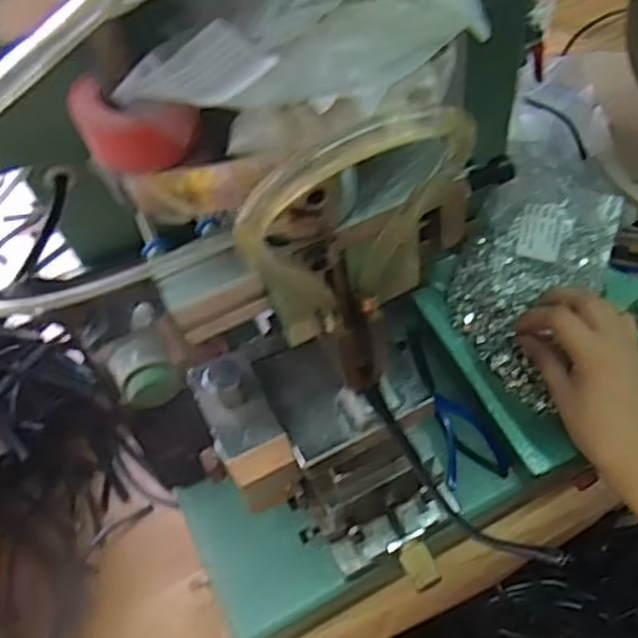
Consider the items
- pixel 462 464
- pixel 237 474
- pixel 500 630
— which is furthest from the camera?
pixel 500 630

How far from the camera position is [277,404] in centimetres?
35.8

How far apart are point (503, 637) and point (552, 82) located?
52.1 cm

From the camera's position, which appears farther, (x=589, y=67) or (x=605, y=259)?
(x=589, y=67)

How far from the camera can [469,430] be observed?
48.4cm

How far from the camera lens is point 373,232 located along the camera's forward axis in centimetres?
27.4

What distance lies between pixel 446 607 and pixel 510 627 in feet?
0.326

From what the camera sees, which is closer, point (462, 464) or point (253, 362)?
point (253, 362)

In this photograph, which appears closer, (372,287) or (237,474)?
(372,287)

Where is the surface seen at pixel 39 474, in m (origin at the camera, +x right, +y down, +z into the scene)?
(-0.195, 0.112, 0.536)

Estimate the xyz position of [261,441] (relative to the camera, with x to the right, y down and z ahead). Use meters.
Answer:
(-0.026, 0.060, 0.349)

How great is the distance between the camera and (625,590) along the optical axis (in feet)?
1.852

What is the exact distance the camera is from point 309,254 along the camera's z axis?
0.271 meters

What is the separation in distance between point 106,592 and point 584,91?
1.975ft

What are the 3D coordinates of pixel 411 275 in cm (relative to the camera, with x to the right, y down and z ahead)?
(4.4, -2.0, 31.5)

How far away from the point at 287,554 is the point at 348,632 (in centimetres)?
8.2

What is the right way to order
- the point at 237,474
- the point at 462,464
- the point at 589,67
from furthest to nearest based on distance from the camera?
the point at 589,67 > the point at 462,464 > the point at 237,474

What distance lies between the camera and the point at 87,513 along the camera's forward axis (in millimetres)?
529

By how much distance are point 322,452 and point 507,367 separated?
19.3 cm

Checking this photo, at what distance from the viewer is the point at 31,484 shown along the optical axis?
21.00 inches

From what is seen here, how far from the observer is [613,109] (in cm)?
65.0

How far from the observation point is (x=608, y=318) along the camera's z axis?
0.436 m

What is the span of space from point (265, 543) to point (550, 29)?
2.090 feet
